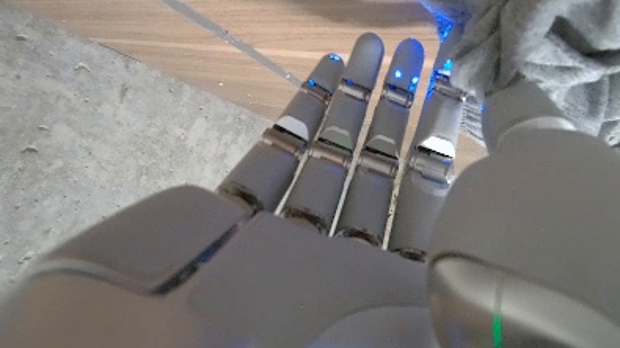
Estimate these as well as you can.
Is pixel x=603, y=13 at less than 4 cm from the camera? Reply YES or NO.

NO.

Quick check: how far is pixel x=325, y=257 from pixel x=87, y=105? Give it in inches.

16.8 in.

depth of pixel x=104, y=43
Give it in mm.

403 mm.

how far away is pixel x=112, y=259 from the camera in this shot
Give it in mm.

69 mm.

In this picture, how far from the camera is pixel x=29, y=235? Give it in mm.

413 mm.

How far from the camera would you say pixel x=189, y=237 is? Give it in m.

0.075 m.

